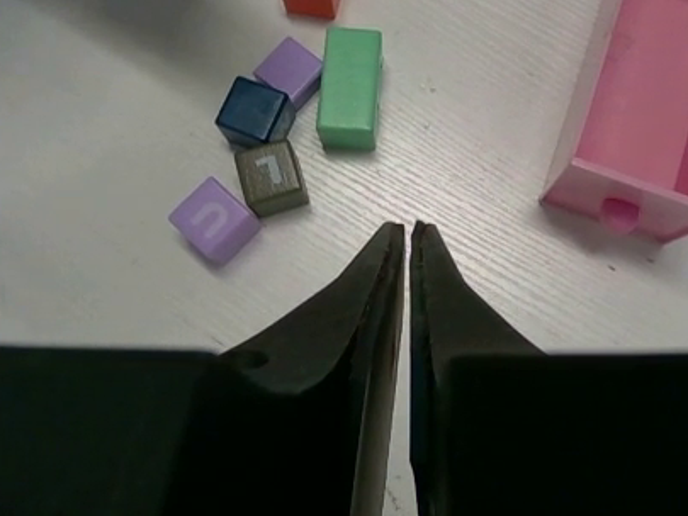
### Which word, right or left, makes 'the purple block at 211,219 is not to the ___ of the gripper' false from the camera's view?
Left.

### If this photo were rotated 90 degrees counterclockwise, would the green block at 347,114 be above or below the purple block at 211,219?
Above.

